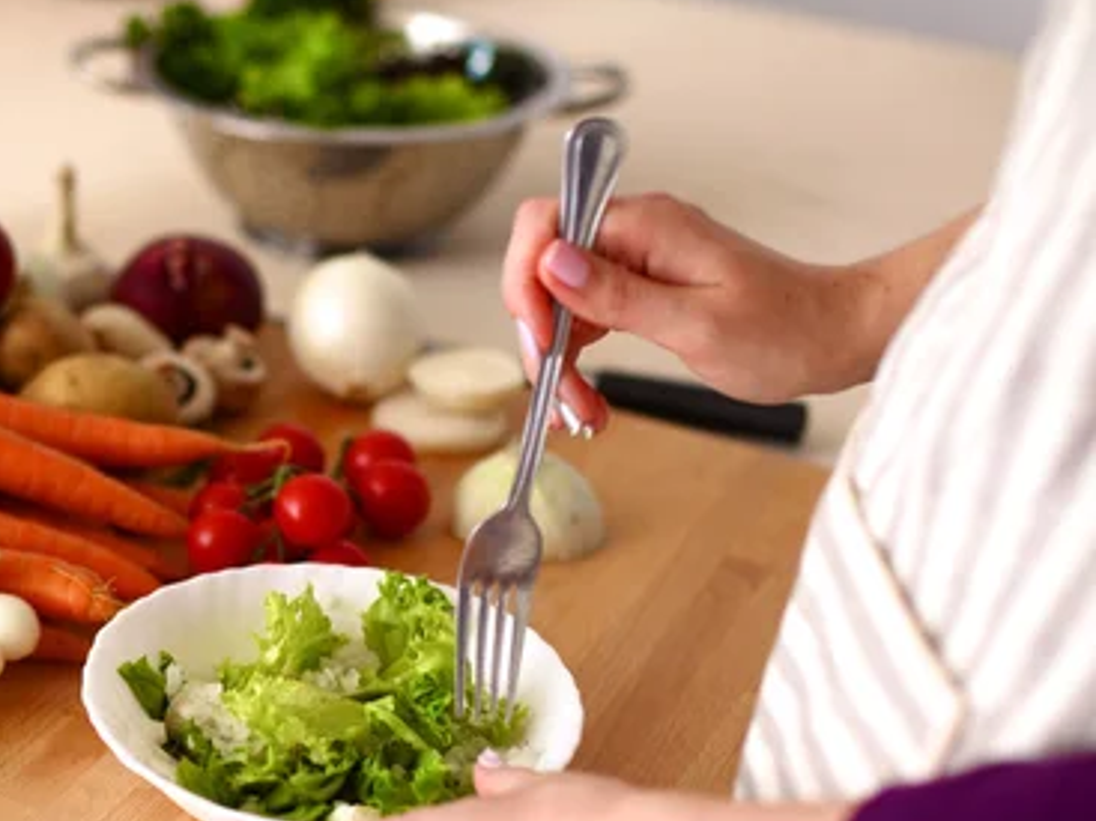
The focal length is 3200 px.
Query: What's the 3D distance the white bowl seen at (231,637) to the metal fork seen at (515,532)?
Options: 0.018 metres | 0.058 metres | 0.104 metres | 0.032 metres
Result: 0.104 metres
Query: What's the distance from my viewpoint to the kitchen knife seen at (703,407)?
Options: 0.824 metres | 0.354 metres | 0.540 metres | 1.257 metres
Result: 1.257 metres
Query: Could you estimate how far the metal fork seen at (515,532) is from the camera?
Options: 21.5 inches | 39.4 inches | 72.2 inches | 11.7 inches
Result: 39.4 inches
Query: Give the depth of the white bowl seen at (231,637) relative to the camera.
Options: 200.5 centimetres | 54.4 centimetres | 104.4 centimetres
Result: 104.4 centimetres
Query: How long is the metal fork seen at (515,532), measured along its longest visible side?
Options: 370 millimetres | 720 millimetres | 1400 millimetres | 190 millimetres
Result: 190 millimetres
